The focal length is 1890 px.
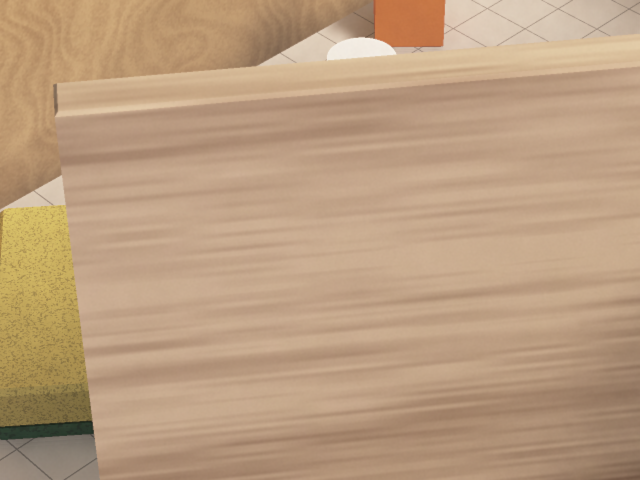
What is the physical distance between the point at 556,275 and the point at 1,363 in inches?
9.00

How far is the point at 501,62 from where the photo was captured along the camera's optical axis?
0.490 metres

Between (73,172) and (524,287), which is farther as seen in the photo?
(524,287)

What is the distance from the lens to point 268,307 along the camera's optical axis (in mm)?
528

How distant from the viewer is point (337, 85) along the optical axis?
483 millimetres

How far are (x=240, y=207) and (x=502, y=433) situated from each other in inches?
4.91

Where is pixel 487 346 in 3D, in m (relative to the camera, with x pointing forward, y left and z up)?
(0.549, -0.049, -0.031)

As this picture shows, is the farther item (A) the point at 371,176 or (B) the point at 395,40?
(B) the point at 395,40

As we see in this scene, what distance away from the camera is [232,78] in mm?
486

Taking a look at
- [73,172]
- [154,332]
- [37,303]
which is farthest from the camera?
[37,303]

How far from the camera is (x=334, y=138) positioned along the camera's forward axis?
49.2 centimetres

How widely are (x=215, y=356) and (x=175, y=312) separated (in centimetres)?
2.1

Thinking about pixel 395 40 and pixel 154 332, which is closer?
pixel 154 332

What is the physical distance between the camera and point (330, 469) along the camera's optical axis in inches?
22.63

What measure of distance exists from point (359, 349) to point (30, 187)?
14.11 inches

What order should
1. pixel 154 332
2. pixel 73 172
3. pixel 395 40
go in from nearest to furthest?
pixel 73 172 → pixel 154 332 → pixel 395 40

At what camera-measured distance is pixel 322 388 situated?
1.810ft

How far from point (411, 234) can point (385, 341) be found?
1.58 inches

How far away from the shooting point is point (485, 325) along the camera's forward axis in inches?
21.41

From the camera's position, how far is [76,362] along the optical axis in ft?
2.204

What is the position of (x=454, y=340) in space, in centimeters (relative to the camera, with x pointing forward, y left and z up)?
(54.6, -3.9, -2.9)

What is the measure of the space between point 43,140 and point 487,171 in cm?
39.2

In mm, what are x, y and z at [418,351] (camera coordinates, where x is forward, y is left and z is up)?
(547, -28, -32)
